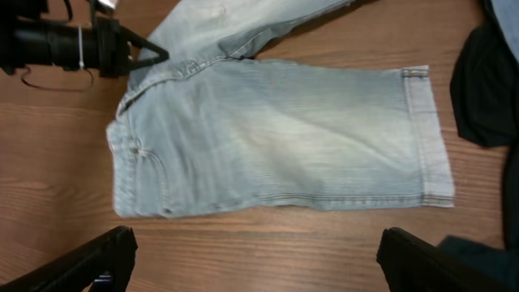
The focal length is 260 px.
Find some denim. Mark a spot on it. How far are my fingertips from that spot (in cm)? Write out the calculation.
Where the fingertips would meet: pixel (256, 241), depth ≈ 9.5 cm
Denim: pixel (242, 133), depth ≈ 41.1 cm
Ahead = object depth − fingertip depth = 41.1 − 9.5 = 31.6 cm
Right of the fingertips ≈ -2.3 cm
Down from the fingertips ≈ -5.2 cm
Distance = √(ahead² + right² + down²) = √(31.6² + (-2.3)² + (-5.2)²) = 32.1 cm
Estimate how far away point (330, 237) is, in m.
0.361
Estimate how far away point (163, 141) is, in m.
0.431
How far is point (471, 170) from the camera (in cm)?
33.4
